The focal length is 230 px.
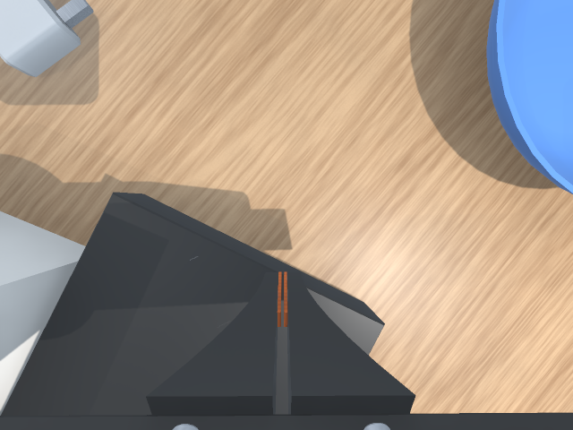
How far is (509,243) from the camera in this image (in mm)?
153

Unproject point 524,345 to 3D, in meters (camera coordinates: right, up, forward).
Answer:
(0.162, -0.089, 0.158)

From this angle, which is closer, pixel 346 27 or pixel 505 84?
pixel 505 84

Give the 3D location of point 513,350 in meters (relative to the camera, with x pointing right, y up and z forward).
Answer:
(0.155, -0.092, 0.158)

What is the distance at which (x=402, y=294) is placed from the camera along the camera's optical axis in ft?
0.49

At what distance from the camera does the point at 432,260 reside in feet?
0.49

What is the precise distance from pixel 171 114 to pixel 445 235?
0.18m

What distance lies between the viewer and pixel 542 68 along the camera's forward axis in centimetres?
14.3

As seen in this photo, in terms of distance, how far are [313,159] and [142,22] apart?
120 mm

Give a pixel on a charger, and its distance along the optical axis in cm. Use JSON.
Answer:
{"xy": [38, 32], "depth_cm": 10.9}

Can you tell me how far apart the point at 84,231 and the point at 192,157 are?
0.07m

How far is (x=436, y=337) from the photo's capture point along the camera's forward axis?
0.15 m

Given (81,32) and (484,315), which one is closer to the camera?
(81,32)

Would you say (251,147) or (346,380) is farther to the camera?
(251,147)

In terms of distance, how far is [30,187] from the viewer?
126mm

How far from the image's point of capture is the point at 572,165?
0.14m

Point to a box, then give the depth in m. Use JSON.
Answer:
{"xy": [155, 312], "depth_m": 0.109}

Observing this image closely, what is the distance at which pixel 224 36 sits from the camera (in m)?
0.13

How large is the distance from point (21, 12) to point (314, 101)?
14.6 centimetres
